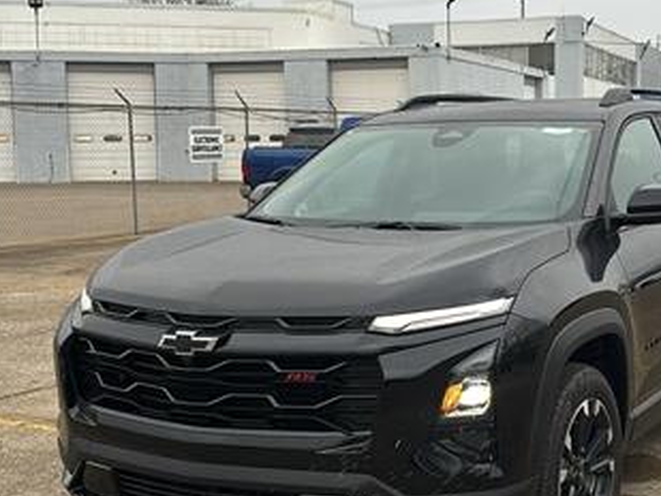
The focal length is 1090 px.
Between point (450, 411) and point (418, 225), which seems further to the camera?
point (418, 225)

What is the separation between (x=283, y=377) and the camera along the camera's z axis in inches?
131

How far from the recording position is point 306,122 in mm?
35479

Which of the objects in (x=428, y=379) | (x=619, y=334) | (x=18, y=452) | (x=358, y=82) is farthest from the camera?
(x=358, y=82)

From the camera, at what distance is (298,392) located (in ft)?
10.9

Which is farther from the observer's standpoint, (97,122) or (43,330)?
(97,122)

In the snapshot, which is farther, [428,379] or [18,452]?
[18,452]

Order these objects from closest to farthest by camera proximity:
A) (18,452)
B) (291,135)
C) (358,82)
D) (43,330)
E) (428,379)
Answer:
(428,379) < (18,452) < (43,330) < (291,135) < (358,82)

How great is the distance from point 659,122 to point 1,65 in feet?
126

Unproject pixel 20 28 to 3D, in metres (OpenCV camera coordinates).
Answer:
(-13.29, -9.43, 48.76)

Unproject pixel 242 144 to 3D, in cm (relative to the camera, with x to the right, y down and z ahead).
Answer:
(-313, -373, 3999)

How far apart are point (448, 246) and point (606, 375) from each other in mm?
862

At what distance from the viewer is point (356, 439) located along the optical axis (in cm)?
325

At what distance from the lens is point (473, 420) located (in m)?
3.30

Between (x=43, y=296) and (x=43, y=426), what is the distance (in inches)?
206

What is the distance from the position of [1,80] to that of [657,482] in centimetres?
3914

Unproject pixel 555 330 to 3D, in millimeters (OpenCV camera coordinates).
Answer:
(735, 270, 3536)

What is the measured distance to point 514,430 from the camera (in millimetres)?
3360

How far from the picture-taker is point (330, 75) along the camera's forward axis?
39376mm

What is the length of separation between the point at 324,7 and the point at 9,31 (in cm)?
1442

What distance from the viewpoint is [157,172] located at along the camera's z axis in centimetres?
4056

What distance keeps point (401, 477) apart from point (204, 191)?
1144 inches

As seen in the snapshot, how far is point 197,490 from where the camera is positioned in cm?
343
